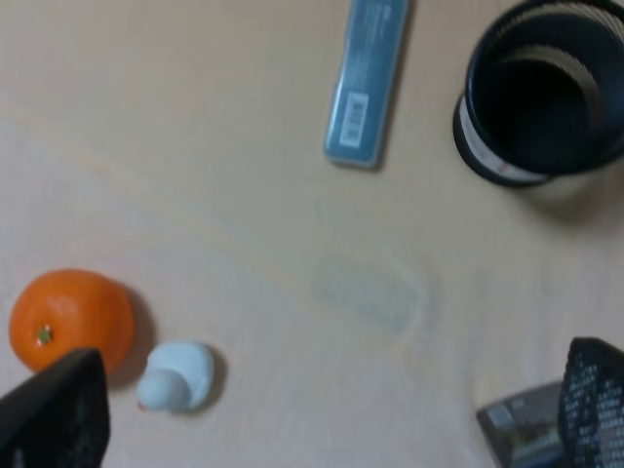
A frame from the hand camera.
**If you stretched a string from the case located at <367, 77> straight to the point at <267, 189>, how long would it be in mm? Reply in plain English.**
I get 95 mm.

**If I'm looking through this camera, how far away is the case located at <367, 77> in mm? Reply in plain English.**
That's 366 mm.

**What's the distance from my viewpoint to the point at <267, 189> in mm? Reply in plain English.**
The camera is 391 mm from the point at <267, 189>.

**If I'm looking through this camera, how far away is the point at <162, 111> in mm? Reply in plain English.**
Looks like 400 mm.

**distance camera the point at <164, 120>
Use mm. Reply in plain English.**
Close to 400 mm.

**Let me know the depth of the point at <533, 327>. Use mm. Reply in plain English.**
Depth: 370 mm.

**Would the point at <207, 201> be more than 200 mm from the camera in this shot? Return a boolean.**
True

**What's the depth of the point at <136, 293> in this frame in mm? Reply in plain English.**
Estimated at 402 mm.

